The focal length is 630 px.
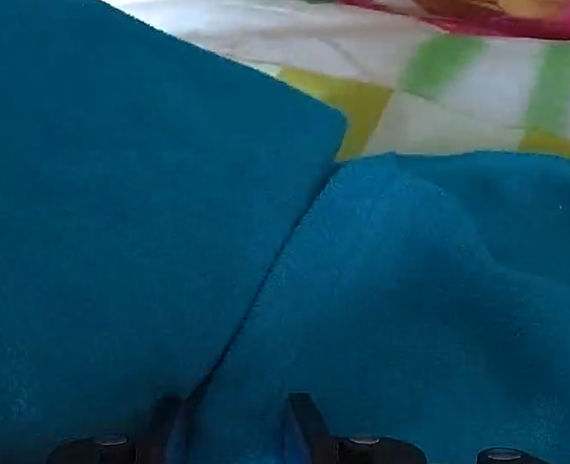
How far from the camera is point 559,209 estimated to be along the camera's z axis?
179 millimetres

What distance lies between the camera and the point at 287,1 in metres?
0.34

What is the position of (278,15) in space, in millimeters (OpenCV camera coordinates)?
(-2, -115, 325)

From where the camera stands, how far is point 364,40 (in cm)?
28.3

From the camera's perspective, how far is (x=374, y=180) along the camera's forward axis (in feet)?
0.59

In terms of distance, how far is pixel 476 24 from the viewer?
30.0cm

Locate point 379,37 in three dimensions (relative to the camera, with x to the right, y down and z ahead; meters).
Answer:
(0.044, -0.089, 0.280)

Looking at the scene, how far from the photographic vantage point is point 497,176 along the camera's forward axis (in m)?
0.19

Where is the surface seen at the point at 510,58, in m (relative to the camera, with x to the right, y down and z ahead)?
(0.094, -0.072, 0.245)

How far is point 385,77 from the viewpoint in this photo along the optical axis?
25.6cm

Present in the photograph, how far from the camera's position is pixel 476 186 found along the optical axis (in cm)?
19.0

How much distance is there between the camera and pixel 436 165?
0.616ft
